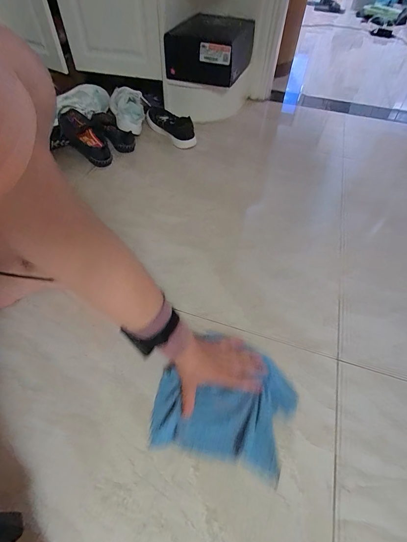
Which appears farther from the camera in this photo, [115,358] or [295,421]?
[115,358]

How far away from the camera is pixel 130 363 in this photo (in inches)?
20.36

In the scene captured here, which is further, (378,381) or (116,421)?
(378,381)

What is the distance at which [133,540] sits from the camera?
37.5 cm

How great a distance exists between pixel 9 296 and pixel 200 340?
1.357 ft

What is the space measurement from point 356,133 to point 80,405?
51.83 inches

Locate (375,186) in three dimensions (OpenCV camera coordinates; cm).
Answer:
(66.7, -32.6, 107.6)

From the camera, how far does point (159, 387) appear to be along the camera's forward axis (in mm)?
492

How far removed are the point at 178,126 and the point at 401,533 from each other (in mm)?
1137

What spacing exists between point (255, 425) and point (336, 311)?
29.2 centimetres

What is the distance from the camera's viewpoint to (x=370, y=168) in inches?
43.04

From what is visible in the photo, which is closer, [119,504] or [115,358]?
[119,504]

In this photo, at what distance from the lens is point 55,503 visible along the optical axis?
1.299ft

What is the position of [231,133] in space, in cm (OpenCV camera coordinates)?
(10.3, -51.3, 103.2)

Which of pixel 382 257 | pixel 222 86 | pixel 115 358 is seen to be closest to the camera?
pixel 115 358

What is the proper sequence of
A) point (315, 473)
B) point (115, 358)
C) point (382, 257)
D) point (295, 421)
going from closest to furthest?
point (315, 473) → point (295, 421) → point (115, 358) → point (382, 257)

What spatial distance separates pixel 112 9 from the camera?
3.027 ft

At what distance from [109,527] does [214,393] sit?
0.23m

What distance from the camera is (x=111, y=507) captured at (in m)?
0.39

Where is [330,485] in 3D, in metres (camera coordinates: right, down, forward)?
(0.191, 0.323, 0.417)

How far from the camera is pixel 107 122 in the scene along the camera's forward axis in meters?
1.01

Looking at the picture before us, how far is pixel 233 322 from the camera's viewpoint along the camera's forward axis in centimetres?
58.4

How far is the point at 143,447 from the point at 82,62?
4.128 ft
